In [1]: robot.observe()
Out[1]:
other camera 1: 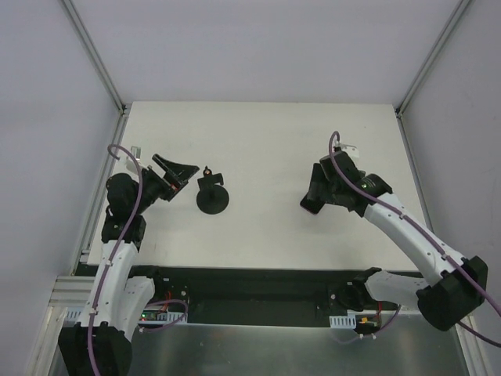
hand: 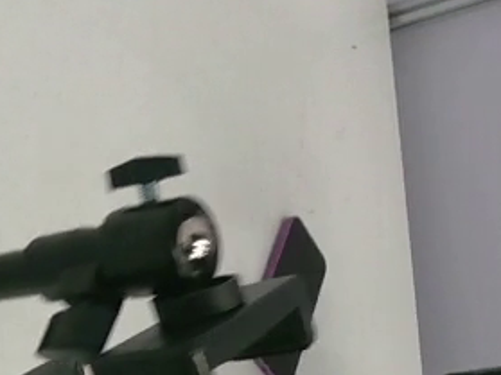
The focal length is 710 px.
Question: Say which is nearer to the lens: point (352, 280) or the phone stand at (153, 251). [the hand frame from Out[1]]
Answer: Pretty sure it's the phone stand at (153, 251).

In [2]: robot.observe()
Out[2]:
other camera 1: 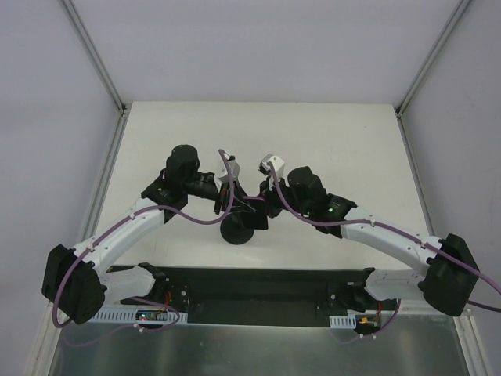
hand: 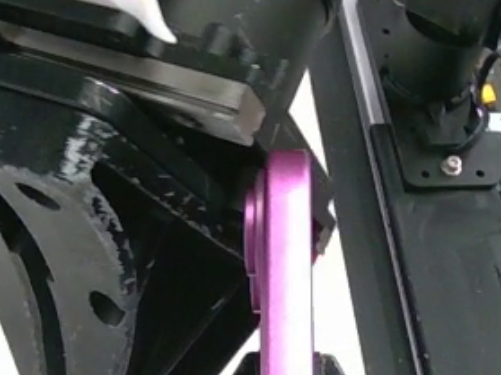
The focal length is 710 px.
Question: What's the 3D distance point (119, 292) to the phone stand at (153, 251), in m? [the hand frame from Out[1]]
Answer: That's roughly 0.019m.

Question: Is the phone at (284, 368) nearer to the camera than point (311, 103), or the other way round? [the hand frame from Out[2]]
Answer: The phone at (284, 368) is closest.

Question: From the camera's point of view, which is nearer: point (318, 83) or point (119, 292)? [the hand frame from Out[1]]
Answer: Point (119, 292) is the nearer one.

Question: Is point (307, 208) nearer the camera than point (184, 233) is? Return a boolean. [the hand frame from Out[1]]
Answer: False

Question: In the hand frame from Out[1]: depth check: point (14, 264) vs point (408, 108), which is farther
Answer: It would be point (408, 108).

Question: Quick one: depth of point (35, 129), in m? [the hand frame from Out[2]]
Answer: The depth is 0.112m.

